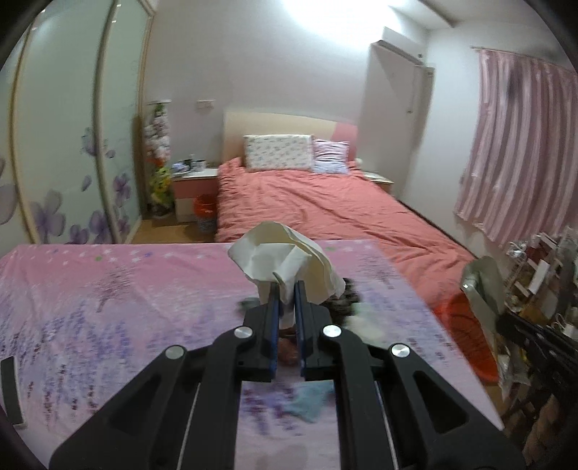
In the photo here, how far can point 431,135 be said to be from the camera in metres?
2.32

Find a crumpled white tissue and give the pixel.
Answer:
[285, 259]

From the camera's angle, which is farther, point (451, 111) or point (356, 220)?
point (451, 111)

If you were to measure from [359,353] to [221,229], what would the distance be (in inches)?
46.18

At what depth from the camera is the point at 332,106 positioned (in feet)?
6.83

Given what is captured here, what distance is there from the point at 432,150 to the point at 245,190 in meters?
2.55

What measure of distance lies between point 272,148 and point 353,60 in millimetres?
1462

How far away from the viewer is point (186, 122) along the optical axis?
1752 mm

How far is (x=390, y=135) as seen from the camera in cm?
244.2

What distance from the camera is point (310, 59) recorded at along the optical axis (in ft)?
5.72

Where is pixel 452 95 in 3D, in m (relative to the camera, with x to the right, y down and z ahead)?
(2.115, -1.799, 1.810)

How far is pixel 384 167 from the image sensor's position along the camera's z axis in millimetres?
2663

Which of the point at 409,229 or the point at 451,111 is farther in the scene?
the point at 451,111

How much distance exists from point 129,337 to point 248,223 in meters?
0.91

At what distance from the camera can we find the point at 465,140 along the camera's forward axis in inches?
72.74

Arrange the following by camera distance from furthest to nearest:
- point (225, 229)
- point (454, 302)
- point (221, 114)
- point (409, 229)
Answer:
point (221, 114) > point (409, 229) > point (225, 229) > point (454, 302)

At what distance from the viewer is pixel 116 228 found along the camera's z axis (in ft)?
4.20

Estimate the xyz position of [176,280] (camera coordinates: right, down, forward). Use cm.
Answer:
(-20.4, 8.1, 36.5)
